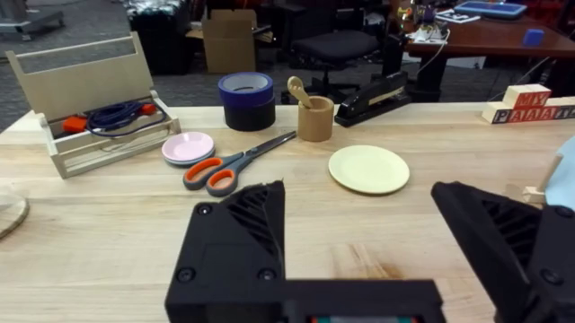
The camera depth at pixel (189, 20) is 315 cm.
The additional distance from the camera to pixel (563, 140), beyond pixel (158, 248), is 17 cm.
Pixel (29, 115) is at a depth of 64 cm.
The depth of pixel (549, 19) is 203 cm.
From where the picture was taken, pixel (411, 84) is about 159 cm away.
The distance from pixel (411, 84) to pixel (546, 55) is 51 cm.
The estimated depth of pixel (546, 55) from the camera is 125 cm.
The straight-line distance between pixel (29, 115) and pixel (158, 248) is 48 cm.
